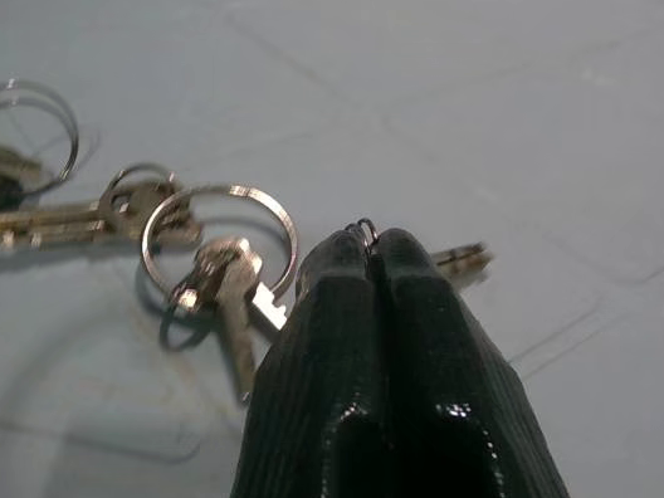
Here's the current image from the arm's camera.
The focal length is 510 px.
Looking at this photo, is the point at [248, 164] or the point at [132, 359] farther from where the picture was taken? The point at [248, 164].
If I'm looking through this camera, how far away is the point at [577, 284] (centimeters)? 13.3 cm.
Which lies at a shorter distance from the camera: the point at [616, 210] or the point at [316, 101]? The point at [616, 210].
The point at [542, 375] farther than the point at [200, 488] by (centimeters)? 2.3 cm.
